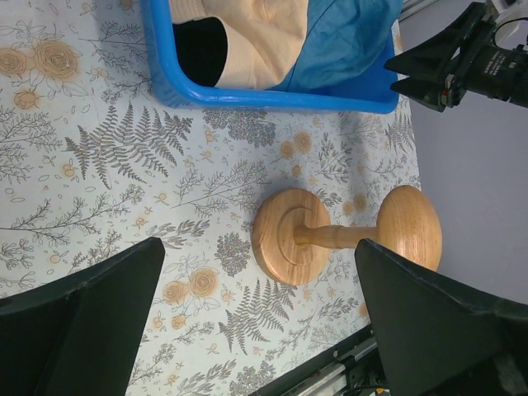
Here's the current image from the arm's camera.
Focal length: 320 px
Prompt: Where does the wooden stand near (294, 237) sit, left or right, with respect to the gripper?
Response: right

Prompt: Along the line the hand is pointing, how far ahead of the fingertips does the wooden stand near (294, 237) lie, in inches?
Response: around 7.7 in

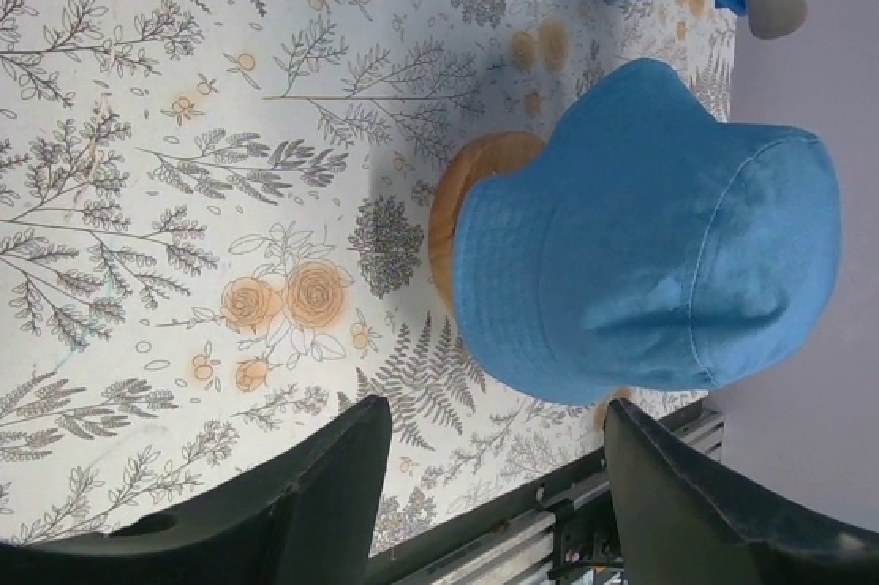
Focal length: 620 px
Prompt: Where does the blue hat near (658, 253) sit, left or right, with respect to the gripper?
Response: right

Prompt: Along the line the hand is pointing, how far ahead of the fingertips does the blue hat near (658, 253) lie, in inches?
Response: around 5.3 in

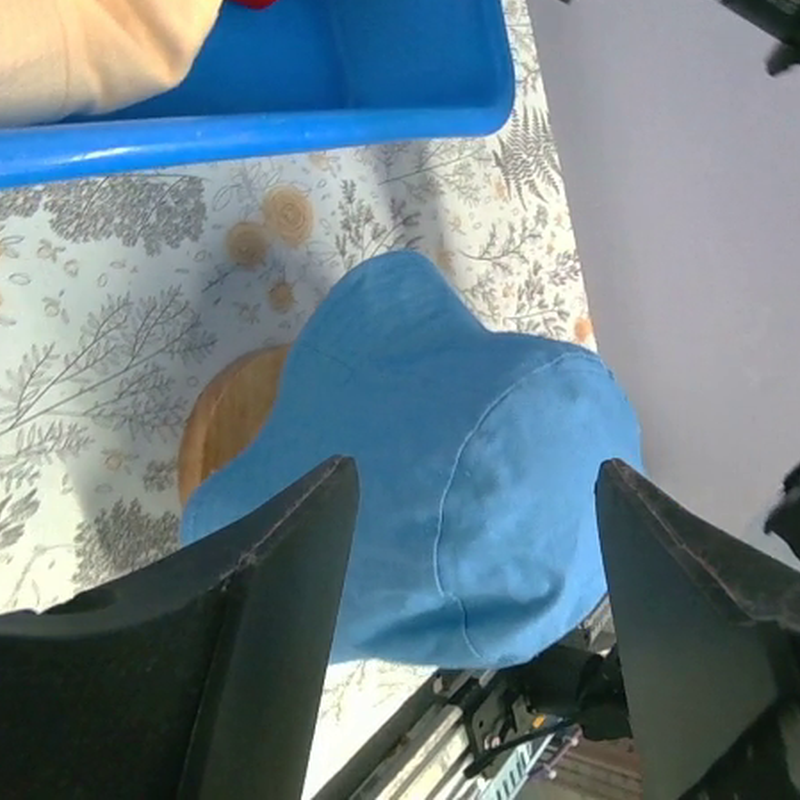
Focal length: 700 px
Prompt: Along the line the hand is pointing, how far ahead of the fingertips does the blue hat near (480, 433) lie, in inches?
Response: around 3.1 in

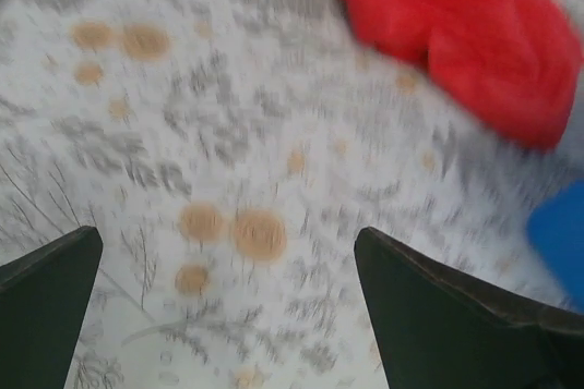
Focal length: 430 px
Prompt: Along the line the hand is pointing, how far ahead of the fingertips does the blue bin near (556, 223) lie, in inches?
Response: around 3.7 in

